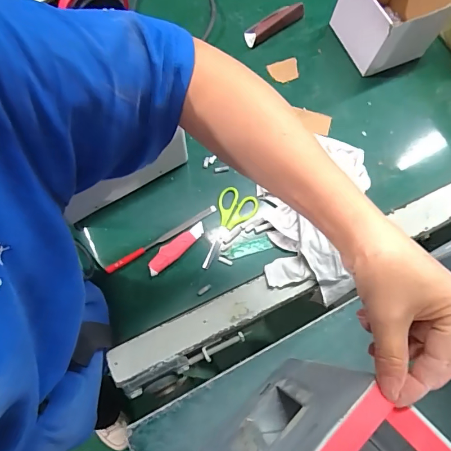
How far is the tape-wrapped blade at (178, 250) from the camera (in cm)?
58.2
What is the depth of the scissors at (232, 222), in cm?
60.0
